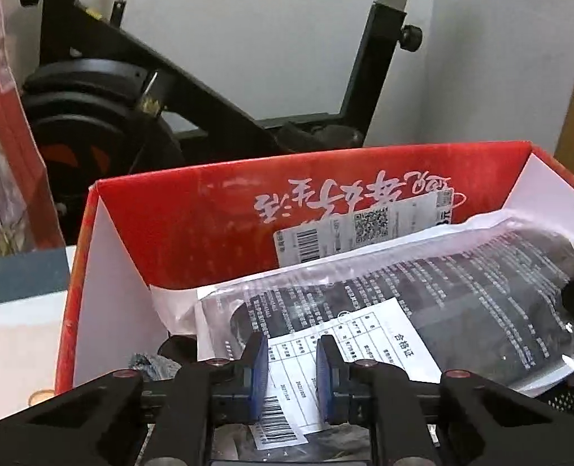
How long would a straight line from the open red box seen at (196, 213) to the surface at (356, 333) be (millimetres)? 124
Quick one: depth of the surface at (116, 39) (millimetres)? 634
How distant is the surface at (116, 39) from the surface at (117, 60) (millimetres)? 41
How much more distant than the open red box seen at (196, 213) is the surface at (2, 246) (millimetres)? 248
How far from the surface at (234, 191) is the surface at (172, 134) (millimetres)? 595
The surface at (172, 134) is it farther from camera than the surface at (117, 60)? Yep
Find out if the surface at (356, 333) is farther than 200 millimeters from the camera Nope
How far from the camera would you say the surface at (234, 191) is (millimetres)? 242
